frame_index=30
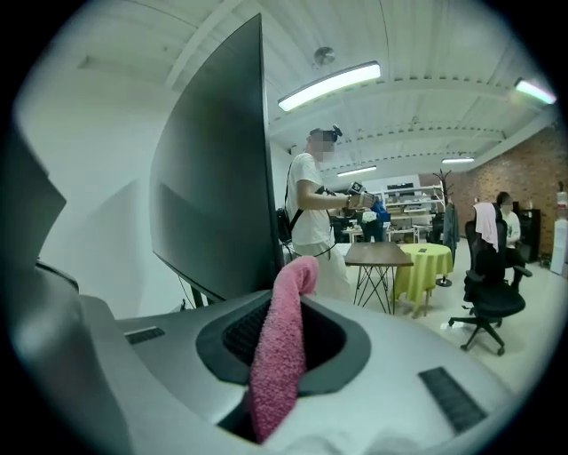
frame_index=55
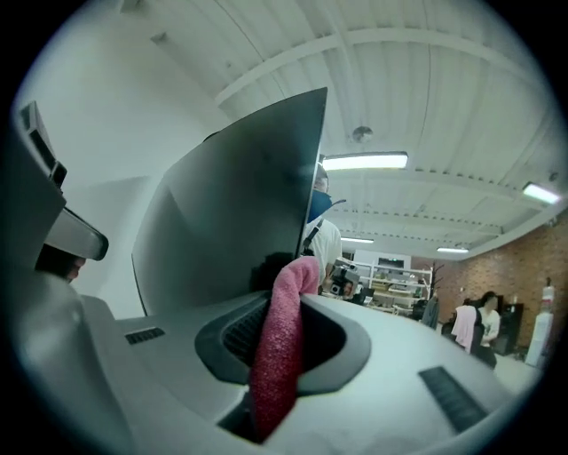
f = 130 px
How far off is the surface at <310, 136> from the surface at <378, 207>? About 317.6 cm apart.
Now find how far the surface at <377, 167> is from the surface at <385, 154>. They're about 19.1 cm apart.
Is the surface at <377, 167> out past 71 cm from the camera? Yes
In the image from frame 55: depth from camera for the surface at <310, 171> Around 14.8 cm.
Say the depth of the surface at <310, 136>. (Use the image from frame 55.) 16.9 cm, roughly.
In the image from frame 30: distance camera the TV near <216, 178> Approximately 15.7 cm.
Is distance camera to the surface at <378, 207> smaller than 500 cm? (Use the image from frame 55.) Yes
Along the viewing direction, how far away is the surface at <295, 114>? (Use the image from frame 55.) The surface at <295, 114> sits about 20.5 cm away.
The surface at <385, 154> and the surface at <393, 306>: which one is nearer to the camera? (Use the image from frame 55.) The surface at <385, 154> is closer to the camera.
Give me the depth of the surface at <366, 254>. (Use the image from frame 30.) Roughly 118.7 cm.
